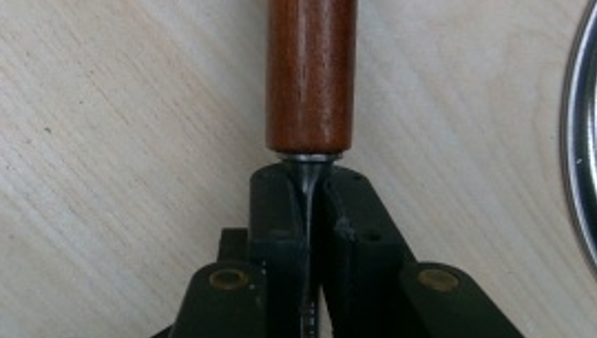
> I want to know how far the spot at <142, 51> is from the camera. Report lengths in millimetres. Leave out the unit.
110
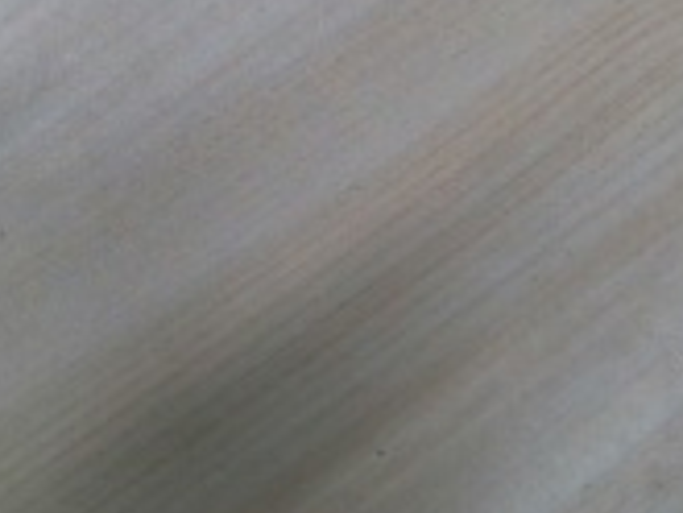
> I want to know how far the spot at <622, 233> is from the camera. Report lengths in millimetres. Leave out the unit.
148
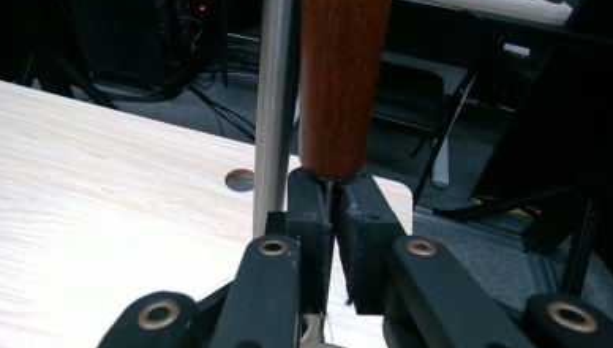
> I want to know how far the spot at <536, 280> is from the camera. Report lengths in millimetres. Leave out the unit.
1220
